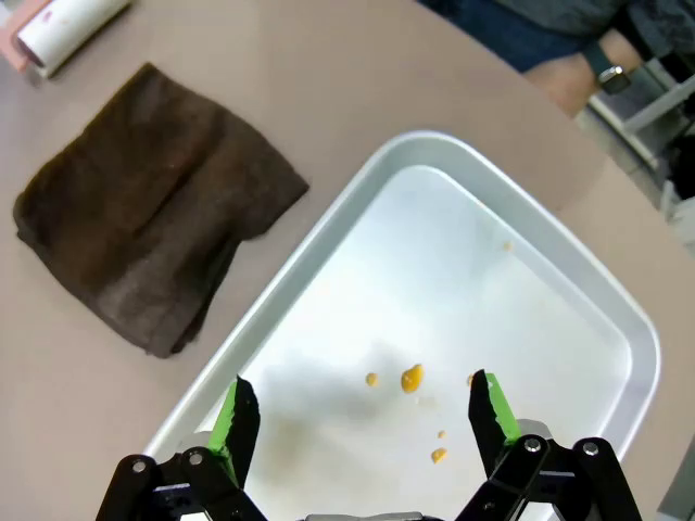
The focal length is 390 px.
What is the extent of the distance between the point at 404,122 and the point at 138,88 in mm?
205

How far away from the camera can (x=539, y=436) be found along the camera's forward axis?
0.289 ft

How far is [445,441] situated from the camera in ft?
0.806

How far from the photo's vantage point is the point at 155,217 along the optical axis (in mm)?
228

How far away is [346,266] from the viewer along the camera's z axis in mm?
256

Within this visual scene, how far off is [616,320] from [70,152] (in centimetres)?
45.0

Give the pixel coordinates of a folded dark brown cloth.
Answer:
[142, 250]

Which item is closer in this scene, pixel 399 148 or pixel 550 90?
pixel 399 148

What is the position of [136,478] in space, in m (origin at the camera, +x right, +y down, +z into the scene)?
(-0.054, 0.054, 0.081)

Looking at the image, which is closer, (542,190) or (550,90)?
(542,190)

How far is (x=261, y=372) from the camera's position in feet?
0.775

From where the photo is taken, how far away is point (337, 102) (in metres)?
0.279

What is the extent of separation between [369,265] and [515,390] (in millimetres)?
138

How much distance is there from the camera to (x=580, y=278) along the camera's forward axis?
0.898 ft

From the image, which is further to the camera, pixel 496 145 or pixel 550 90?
pixel 550 90

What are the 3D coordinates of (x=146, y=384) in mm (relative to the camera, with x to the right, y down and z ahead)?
(-131, 76, 227)

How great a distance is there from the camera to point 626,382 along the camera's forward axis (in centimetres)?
27.1

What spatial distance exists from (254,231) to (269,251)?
0.053 feet
